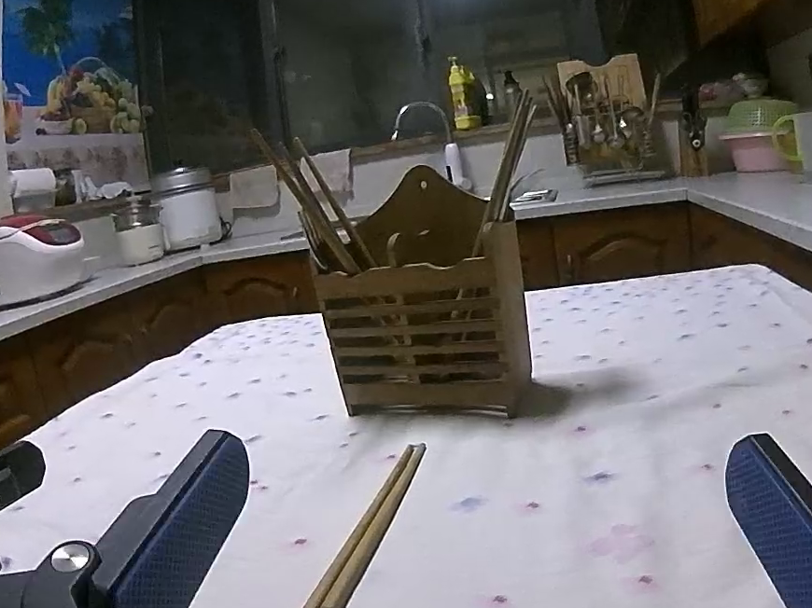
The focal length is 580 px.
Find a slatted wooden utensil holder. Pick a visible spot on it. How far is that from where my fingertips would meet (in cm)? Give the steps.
Where the fingertips would meet: at (488, 427), depth ≈ 12.9 cm
Slatted wooden utensil holder: at (432, 329), depth ≈ 41.0 cm
Forward = object depth - fingertip depth = 41.0 - 12.9 = 28.1 cm
Right of the fingertips ≈ -3.7 cm
Down from the fingertips ≈ 0.7 cm
Distance = √(forward² + right² + down²) = √(28.1² + (-3.7)² + 0.7²) = 28.4 cm
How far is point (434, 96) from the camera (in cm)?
215.7
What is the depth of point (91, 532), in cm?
27.4
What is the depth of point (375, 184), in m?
2.08
